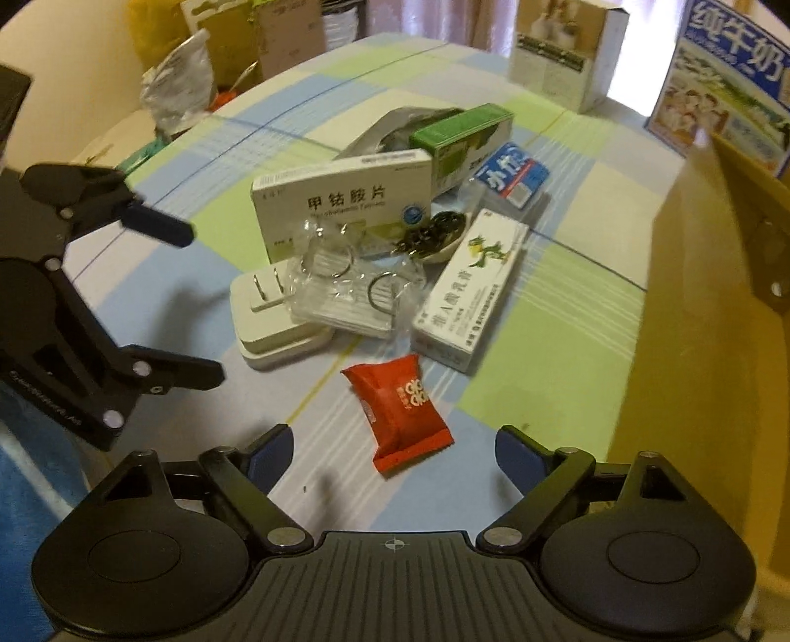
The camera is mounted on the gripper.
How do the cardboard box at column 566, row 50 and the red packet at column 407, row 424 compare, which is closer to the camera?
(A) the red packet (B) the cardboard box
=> A
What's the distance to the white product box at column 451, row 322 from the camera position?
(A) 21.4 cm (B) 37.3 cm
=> A
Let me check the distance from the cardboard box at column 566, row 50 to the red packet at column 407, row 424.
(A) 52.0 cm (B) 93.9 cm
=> A
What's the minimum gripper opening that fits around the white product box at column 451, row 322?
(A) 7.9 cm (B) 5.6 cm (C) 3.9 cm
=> C
